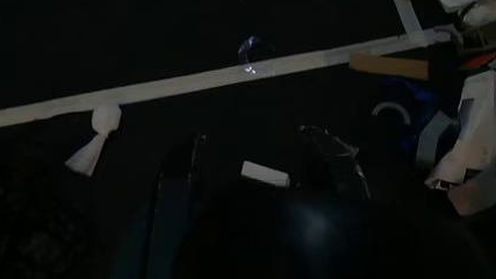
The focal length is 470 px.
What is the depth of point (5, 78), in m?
0.902
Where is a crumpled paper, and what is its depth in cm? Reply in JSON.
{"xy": [94, 140], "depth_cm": 82.2}
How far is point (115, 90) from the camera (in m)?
0.869
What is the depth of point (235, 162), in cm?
78.6
